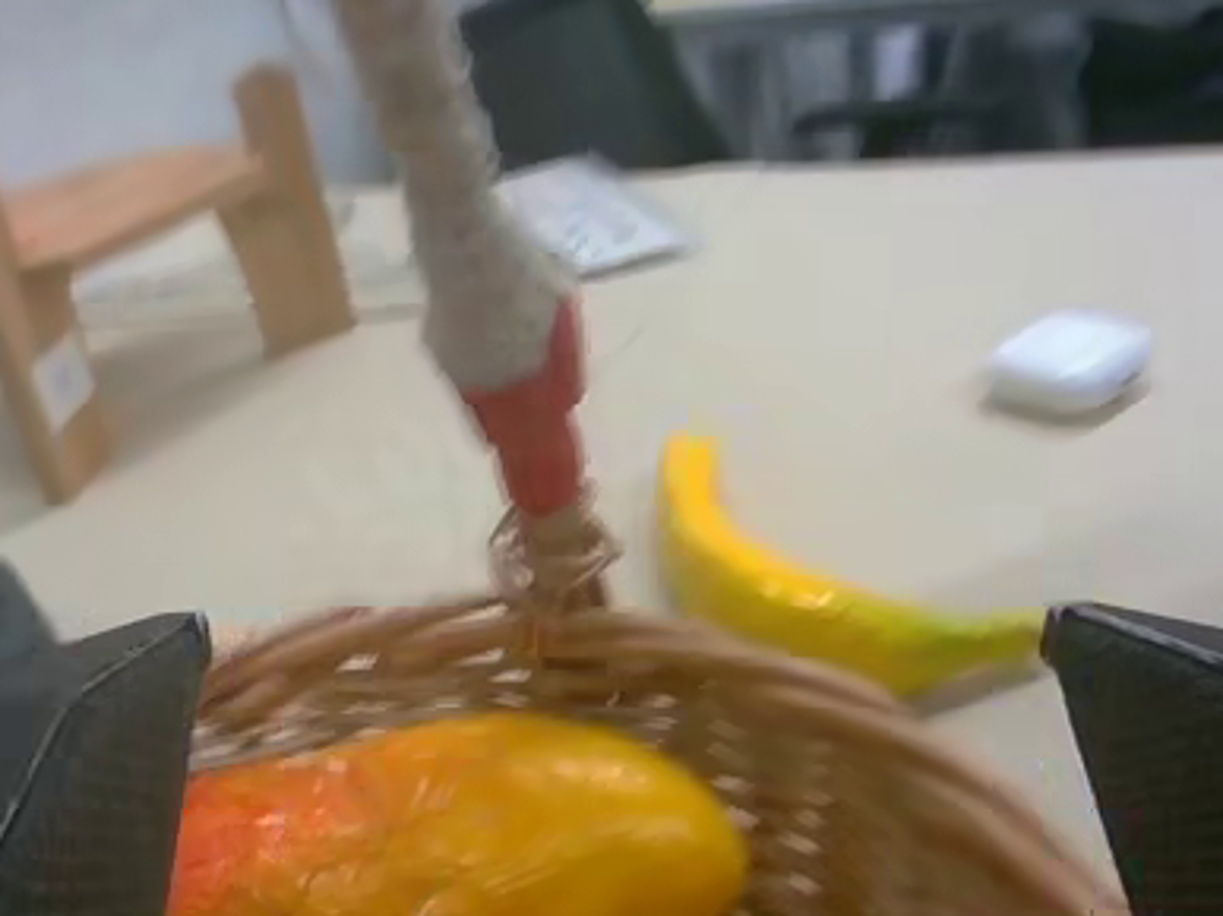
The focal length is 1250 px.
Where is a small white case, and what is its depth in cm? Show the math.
Location: (1072, 364)
Edges: (990, 364), (1145, 364)
Size in pixels = 1145 − 990 = 155 px
Physical size ≈ 5.5 cm
Depth = focal length × physical size ÷ size in pixels = 1250 × 5.5 ÷ 155 = 44.4 cm
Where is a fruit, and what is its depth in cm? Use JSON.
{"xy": [722, 573], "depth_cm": 38.3}
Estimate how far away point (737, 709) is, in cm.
21.1
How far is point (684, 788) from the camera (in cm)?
20.6
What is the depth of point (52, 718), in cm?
7.4
